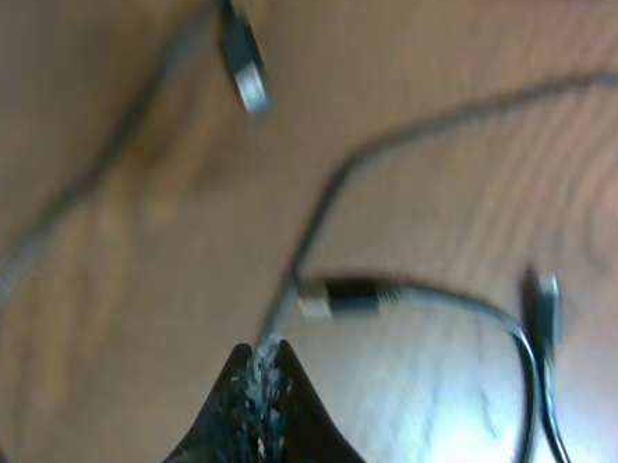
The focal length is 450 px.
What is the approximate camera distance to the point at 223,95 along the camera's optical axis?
211 mm

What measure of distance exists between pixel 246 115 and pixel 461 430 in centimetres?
17.4

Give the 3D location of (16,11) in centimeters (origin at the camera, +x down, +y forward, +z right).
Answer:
(-11.1, 20.8, -14.7)

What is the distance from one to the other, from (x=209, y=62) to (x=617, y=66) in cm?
18.3

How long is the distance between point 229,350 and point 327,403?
51 millimetres

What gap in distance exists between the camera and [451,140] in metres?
0.21

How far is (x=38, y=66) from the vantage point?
0.21m

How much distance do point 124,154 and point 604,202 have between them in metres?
0.22

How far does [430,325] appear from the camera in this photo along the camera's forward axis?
0.21m

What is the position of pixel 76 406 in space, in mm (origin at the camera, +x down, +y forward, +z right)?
(85, 206, -113)

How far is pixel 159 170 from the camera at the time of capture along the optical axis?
0.21m

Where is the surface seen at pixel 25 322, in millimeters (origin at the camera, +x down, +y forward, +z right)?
(45, 206, -139)

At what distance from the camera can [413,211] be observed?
214 millimetres

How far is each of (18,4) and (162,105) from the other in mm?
92

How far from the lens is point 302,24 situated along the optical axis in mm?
213

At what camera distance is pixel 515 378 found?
0.702ft

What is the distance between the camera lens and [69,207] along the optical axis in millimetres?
208

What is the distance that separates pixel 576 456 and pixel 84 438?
225 millimetres
